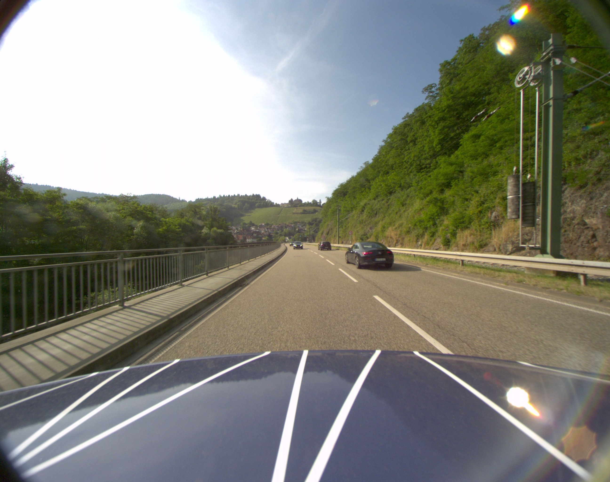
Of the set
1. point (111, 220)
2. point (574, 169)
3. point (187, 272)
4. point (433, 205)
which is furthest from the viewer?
point (111, 220)

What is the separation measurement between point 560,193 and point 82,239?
42.5 m

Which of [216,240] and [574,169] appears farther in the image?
[216,240]

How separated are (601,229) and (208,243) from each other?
65.5m

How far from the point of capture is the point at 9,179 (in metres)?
22.5

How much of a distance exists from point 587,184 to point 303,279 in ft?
54.9

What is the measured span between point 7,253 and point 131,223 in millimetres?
13669

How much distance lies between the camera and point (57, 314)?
348 centimetres

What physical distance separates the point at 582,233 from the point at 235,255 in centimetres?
1899

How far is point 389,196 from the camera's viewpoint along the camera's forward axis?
4854 centimetres

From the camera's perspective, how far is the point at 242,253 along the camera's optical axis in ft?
46.4

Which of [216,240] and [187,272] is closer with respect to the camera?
[187,272]

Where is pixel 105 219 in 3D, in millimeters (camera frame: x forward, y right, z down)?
(28200, -26487, -3181)

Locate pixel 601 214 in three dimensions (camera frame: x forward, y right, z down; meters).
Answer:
(10.81, 14.91, -1.46)

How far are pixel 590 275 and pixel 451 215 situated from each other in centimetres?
2144

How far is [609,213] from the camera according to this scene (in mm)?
10518

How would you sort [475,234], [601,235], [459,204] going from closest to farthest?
1. [601,235]
2. [475,234]
3. [459,204]

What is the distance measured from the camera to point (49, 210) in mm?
25122

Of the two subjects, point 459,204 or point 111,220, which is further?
point 111,220

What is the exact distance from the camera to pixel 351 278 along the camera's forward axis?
911 cm

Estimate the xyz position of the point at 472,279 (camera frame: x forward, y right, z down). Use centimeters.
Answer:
(776, 602, 131)

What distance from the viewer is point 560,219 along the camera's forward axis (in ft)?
21.9

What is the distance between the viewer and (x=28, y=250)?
2055 cm
